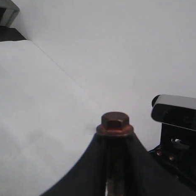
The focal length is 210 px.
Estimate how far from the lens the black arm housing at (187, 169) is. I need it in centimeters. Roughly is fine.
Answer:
approx. 19 cm
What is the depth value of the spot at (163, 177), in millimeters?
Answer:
approx. 73 mm
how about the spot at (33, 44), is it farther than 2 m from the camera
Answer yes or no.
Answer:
no
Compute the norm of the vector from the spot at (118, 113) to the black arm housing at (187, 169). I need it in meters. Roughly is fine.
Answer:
approx. 0.12 m
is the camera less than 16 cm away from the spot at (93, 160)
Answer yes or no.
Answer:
yes
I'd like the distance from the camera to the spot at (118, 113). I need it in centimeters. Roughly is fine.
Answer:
approx. 11 cm
